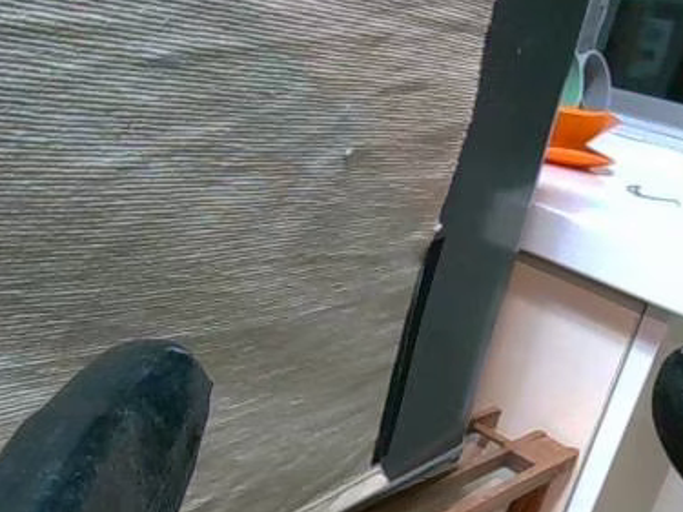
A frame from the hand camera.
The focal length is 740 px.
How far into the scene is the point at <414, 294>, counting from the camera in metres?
0.336 meters.
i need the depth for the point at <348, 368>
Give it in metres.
0.316 meters.
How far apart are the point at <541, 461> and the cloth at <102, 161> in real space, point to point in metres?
0.396 meters.
